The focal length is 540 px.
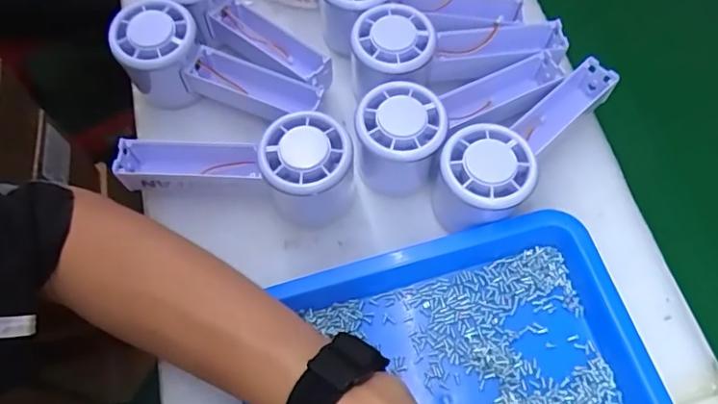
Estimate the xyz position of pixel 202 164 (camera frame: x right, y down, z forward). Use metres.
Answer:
(-0.108, -0.026, 0.371)

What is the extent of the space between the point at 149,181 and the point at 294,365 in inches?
6.71

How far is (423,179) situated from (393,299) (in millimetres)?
88

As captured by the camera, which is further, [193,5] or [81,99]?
[81,99]

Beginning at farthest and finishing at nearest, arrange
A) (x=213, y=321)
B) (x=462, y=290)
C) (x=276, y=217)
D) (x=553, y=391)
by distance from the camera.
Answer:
(x=276, y=217), (x=462, y=290), (x=553, y=391), (x=213, y=321)

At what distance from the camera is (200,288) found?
0.948 feet

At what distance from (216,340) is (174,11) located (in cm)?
23.4

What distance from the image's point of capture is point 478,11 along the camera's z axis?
0.399 metres

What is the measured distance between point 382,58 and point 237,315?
19.3 cm

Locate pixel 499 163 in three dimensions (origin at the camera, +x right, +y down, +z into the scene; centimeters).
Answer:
(8.4, -2.3, 32.4)

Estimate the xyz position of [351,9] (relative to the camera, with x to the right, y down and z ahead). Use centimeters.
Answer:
(-0.5, -13.7, 38.2)

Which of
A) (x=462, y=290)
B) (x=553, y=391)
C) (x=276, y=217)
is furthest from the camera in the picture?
(x=276, y=217)

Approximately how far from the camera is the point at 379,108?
0.340 metres

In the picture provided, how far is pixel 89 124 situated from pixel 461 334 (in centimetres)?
93.4

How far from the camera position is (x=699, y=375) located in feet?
1.072

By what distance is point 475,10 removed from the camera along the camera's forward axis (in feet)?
1.311

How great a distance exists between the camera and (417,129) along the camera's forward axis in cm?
33.4

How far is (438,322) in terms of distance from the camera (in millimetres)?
332

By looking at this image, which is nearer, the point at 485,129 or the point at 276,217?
the point at 485,129

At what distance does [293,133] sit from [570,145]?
7.60 inches

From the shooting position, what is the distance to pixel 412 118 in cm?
33.5

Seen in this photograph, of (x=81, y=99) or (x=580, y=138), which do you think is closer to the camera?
(x=580, y=138)

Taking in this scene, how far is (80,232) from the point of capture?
0.307 metres
